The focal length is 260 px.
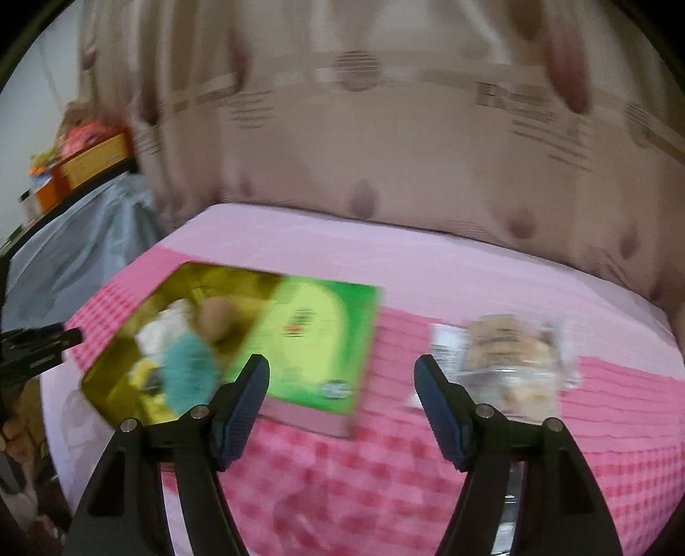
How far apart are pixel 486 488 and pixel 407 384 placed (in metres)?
0.207

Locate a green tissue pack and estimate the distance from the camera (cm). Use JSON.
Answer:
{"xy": [317, 342], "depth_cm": 20.5}

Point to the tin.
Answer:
(111, 377)

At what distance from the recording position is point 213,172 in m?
0.591

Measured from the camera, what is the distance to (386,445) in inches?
7.69

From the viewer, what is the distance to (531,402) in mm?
152

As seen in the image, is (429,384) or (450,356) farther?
(450,356)

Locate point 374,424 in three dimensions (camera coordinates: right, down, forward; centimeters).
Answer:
(3.0, 12.0, 21.2)

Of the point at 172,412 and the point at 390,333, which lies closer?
the point at 172,412

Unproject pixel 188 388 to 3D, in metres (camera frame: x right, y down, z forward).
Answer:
(-0.132, 0.085, 0.188)

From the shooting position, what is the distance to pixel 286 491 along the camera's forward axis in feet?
0.539

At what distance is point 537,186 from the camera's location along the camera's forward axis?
300 mm

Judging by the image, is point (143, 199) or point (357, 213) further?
point (143, 199)

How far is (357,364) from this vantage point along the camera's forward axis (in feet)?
0.640

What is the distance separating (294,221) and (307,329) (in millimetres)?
349

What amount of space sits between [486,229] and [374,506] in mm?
439

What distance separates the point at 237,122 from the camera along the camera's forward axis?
0.449 metres

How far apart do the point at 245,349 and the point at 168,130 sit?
0.586m

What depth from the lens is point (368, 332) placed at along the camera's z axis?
22.1 centimetres
